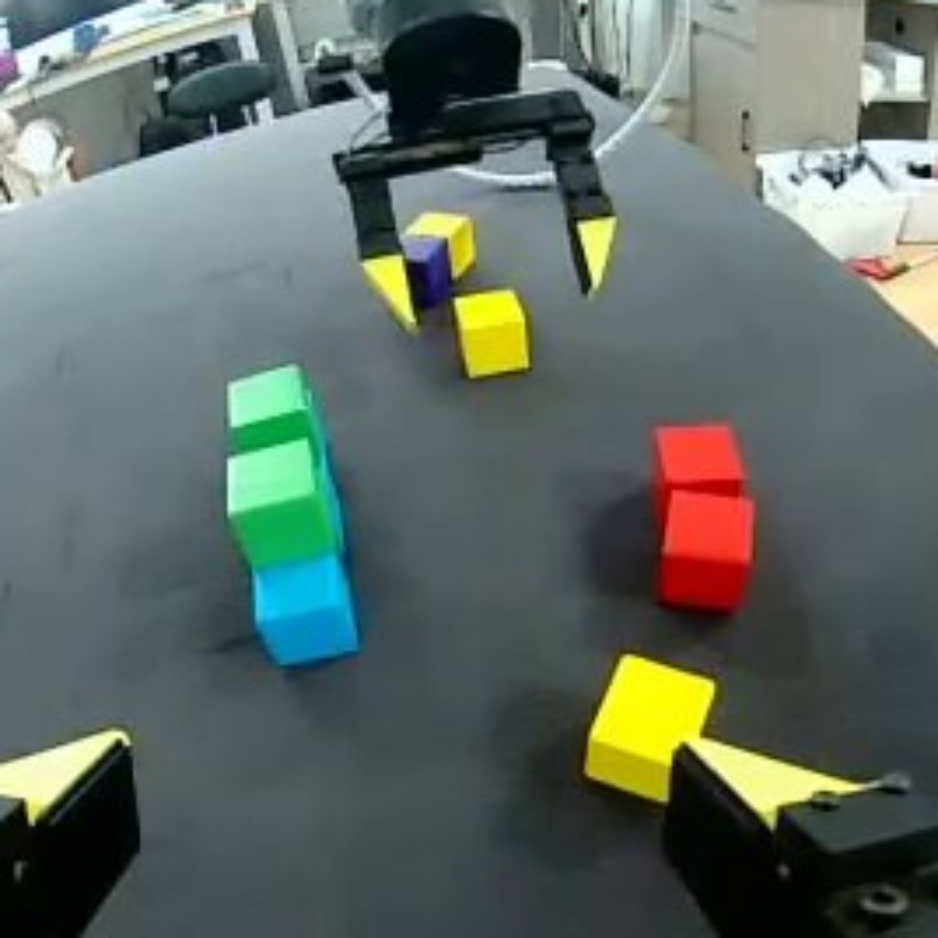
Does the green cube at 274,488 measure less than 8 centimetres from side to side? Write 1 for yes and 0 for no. 1
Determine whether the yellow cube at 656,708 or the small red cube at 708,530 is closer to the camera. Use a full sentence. Measured from the camera, the closer of the yellow cube at 656,708 and the small red cube at 708,530 is the yellow cube.
